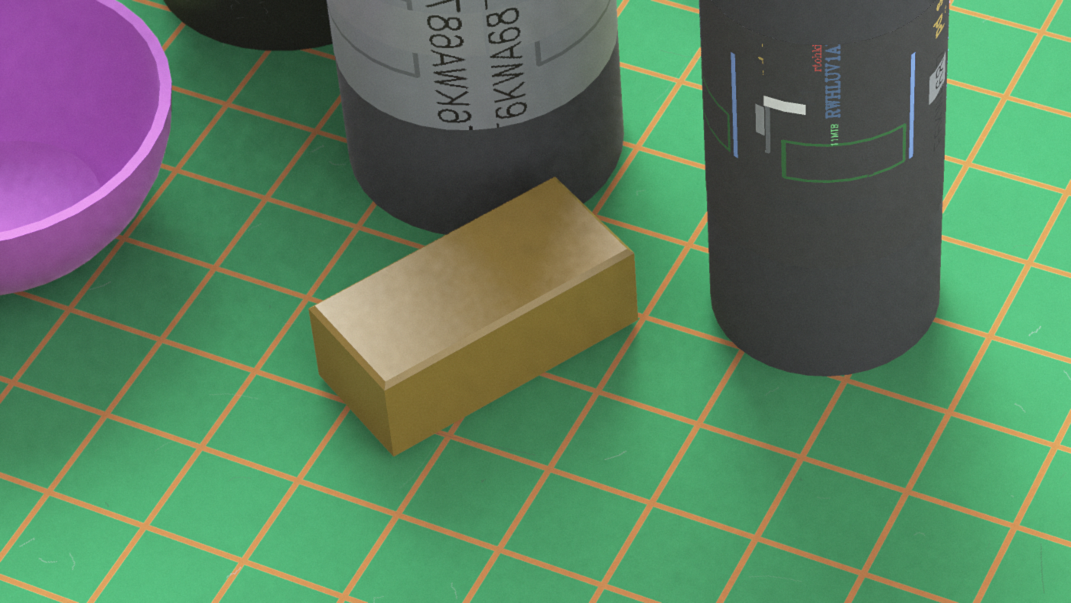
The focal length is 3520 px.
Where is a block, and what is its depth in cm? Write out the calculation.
Position in the image: (474, 314)
Endpoints: (334, 391), (614, 235)
Size in pixels = √((614 - 334)² + (391 - 235)²) = 321 px
Actual size ≈ 8.2 cm
Distance = focal length · actual size / size in pixels = 3520 · 8.2 / 321 = 89.9 cm
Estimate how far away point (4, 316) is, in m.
0.934
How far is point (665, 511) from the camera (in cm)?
87.3
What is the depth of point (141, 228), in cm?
95.3
